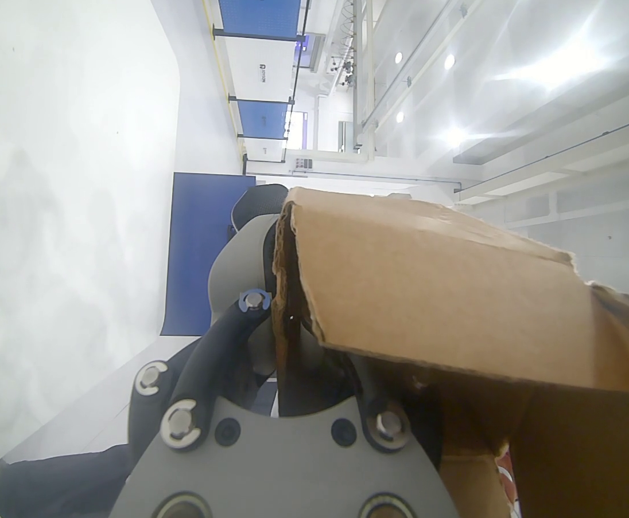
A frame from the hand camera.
Point (54, 389) or point (170, 462): which one is nearer the camera?
Answer:
point (170, 462)
Find the distance between point (210, 493) and the carton at pixel (449, 307). Answer in mm.
Answer:
65mm
Could you check which is nearer to the camera, point (84, 348) or the carton at pixel (449, 307)?
Answer:
the carton at pixel (449, 307)
Please compute the straight-line distance between point (265, 136) and point (230, 89). Answer in mm.
Answer:
1281mm
please estimate depth for point (230, 89)
Answer in mm.
Answer:
3878mm
Let me know whether point (301, 98) is farther from the camera than 10000mm.
Answer:
no
